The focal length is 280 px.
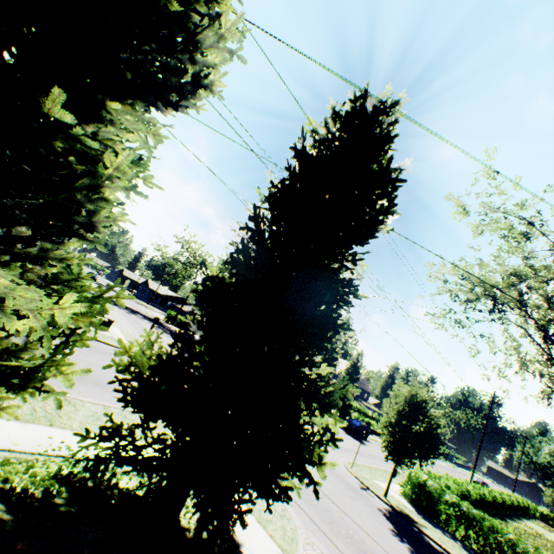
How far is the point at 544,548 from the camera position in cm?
2422

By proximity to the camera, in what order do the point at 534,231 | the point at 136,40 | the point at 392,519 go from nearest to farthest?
the point at 136,40, the point at 392,519, the point at 534,231

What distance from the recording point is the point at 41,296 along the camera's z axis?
10.1 feet

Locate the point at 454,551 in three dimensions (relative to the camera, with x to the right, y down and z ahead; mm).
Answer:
(7913, 12286, 12383)

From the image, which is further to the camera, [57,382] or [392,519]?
[392,519]

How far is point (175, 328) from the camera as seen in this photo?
5041 cm

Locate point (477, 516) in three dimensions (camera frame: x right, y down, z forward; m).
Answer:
(10.42, 12.45, 14.41)

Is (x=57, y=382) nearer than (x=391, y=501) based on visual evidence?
Yes

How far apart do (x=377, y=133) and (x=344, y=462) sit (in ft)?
62.8

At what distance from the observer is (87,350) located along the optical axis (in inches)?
555

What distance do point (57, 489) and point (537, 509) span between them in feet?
249

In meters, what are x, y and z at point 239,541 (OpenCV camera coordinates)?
(-0.85, 5.99, 6.27)

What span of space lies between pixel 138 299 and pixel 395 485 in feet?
254

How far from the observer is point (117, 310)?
34500 millimetres

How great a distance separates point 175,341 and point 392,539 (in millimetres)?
12439

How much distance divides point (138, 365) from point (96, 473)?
1.94m

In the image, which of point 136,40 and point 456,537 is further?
point 456,537

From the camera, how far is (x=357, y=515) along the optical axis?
1113 centimetres

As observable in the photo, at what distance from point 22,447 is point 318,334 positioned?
21.6 ft

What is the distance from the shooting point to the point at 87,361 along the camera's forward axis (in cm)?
1259

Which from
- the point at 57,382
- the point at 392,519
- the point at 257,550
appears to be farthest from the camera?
the point at 392,519

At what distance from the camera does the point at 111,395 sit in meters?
10.5

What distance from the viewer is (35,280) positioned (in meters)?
3.68
